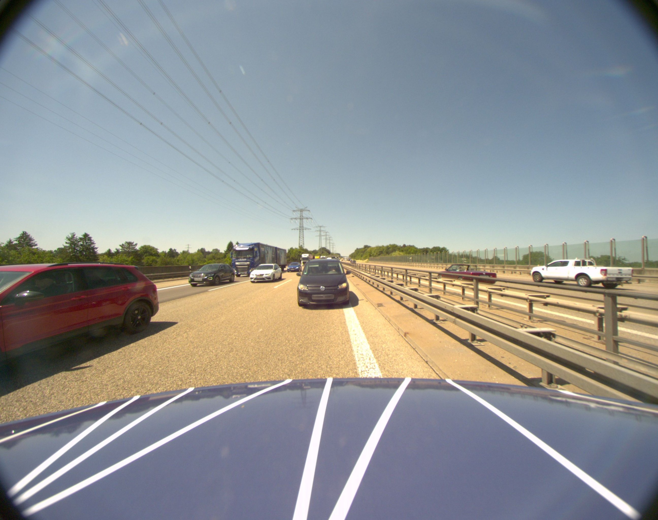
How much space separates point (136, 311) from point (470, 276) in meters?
14.2

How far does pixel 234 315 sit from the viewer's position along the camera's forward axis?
24.3 feet

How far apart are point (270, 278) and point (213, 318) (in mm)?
10142

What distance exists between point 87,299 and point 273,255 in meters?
29.2

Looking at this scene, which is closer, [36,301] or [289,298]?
[36,301]

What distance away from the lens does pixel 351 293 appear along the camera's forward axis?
37.1ft

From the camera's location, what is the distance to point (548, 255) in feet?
84.3

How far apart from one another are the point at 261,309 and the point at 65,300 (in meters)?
4.93

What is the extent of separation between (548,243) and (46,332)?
36.4 meters

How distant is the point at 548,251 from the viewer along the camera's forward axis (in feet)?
84.4

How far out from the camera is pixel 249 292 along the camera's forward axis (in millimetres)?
12690

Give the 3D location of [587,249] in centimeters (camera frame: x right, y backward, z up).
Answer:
(2414, -2170, 124)

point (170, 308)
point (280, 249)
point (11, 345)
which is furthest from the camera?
point (280, 249)

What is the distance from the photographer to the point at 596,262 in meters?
14.2

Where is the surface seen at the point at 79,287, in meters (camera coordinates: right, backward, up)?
(-4.68, -4.31, -0.45)

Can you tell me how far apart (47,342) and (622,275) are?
22383mm

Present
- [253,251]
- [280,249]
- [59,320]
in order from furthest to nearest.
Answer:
[280,249], [253,251], [59,320]

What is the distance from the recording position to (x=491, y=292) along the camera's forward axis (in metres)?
6.46

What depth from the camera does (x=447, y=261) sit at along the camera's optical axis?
4771 cm

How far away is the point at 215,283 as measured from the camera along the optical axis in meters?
15.9

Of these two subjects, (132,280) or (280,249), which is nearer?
(132,280)

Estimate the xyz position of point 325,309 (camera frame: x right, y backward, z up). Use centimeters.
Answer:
(-16, -783, -158)

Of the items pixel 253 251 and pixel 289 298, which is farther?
pixel 253 251
